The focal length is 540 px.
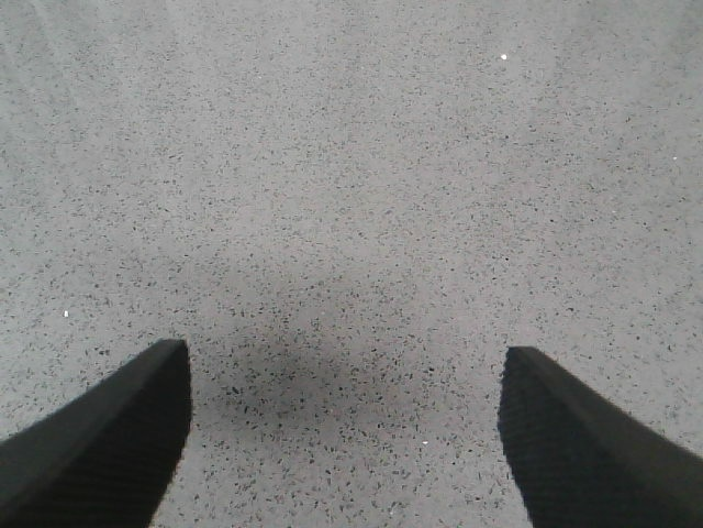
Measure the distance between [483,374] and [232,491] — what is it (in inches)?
6.28

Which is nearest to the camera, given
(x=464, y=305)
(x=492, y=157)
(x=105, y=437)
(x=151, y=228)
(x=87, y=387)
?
(x=105, y=437)

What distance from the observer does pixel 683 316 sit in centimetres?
36.1

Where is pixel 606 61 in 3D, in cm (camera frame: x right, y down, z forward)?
(24.1, -17.7, 50.7)

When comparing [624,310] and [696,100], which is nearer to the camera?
[624,310]

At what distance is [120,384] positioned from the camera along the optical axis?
9.5cm

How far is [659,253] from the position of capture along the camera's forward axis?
0.389m

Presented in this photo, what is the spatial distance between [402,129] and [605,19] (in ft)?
0.872

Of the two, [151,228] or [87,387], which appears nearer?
[87,387]

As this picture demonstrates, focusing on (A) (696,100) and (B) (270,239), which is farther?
(A) (696,100)

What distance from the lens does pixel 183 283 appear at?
358mm

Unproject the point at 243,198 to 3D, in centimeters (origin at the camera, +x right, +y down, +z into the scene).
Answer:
(-7.7, -3.9, 40.1)

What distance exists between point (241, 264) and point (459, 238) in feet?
0.510

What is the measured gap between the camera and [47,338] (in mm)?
334

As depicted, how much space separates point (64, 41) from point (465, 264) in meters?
0.407

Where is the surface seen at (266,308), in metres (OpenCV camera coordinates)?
(-0.053, 0.037, 0.350)

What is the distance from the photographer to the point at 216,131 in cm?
43.8

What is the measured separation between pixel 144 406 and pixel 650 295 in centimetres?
36.4

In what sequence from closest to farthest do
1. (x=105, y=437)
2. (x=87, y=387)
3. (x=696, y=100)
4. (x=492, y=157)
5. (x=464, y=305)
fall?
(x=105, y=437) → (x=87, y=387) → (x=464, y=305) → (x=492, y=157) → (x=696, y=100)

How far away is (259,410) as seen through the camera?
31.4 cm

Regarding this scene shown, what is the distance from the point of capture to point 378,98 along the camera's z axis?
1.533 feet

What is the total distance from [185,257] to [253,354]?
0.286 ft

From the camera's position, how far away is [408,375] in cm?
32.9
